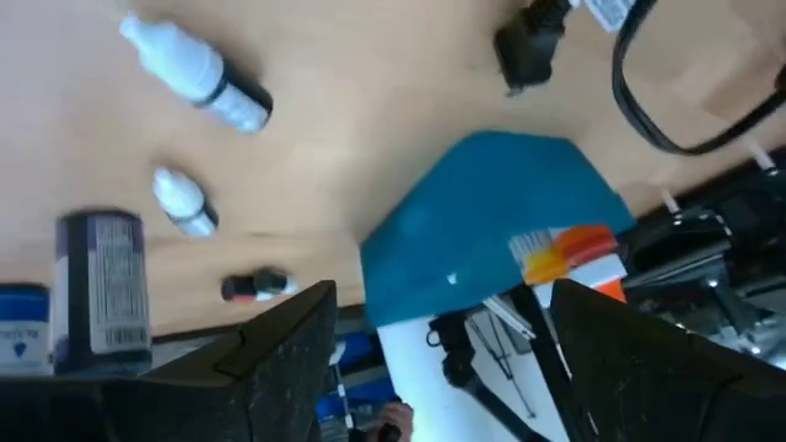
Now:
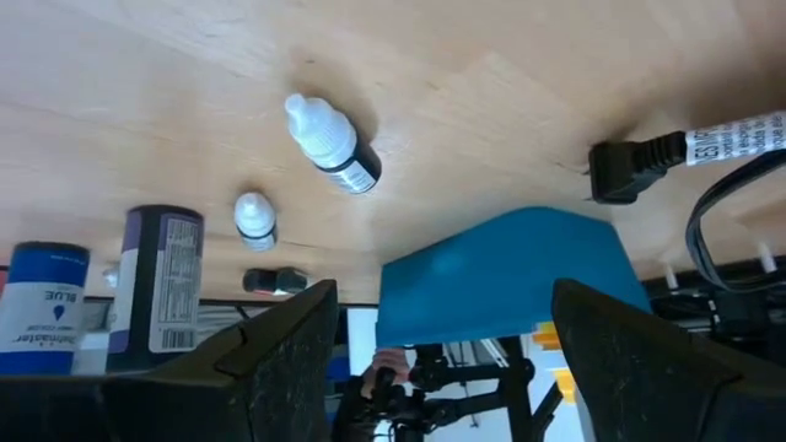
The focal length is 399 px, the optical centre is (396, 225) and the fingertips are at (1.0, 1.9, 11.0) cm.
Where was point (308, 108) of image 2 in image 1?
[147, 28]
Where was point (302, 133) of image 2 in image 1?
[153, 61]
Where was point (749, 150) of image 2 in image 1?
out of view
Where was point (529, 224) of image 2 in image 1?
[478, 152]
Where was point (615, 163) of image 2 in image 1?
[515, 39]
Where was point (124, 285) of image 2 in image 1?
[59, 294]
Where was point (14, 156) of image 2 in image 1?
out of view
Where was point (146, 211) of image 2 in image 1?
[73, 218]
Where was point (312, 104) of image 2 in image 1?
[155, 26]
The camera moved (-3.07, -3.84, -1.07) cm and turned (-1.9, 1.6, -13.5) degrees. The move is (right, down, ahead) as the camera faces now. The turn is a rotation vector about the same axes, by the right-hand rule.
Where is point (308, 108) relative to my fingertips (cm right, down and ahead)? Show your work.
In image 1: (147, 28)
Lens distortion: small
Without the rotation = (147, 28) rotated by (1.9, -1.6, 13.5) degrees = (183, -48)
Parallax in y = -48 - 108 = -156 px
Pixels from centre = -48 - 225 = -273 px
Depth = (focal length × move down - pixels from centre × move ahead) / parallax = (399 × (-3.84) - (-273) × (-1.07)) / (-156) = (-1532.16 - 292.11) / (-156) = -1824.27 / (-156) = 11.7 cm
Right of the camera = (x - centre x) × depth / focal length = (308 - 396) × 11.7 / 399 = -2.6 cm
Down from the camera = (y - centre y) × depth / focal length = (108 - 225) × 11.7 / 399 = -3.4 cm
Offset = (right, down, depth) - fingertips = (-2.6, -3.4, 11.7) - (1.0, 1.9, 11.0) = (-3.6, -5.3, 0.7) cm
Between the fingers? no
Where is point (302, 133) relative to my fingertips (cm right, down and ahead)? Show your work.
In image 1: (153, 61)
Lens distortion: small
Without the rotation = (153, 61) rotated by (1.9, -1.6, 13.5) degrees = (182, -13)
Parallax in y = -13 - 133 = -146 px
Pixels from centre = -13 - 225 = -238 px
Depth = (focal length × move down - pixels from centre × move ahead) / parallax = (399 × (-3.84) - (-238) × (-1.07)) / (-146) = (-1532.16 - 254.66) / (-146) = -1786.82 / (-146) = 12.2 cm
Right of the camera = (x - centre x) × depth / focal length = (302 - 396) × 12.2 / 399 = -2.9 cm
Down from the camera = (y - centre y) × depth / focal length = (133 - 225) × 12.2 / 399 = -2.8 cm
Offset = (right, down, depth) - fingertips = (-2.9, -2.8, 12.2) - (1.0, 1.9, 11.0) = (-3.9, -4.7, 1.2) cm
Between the fingers? no
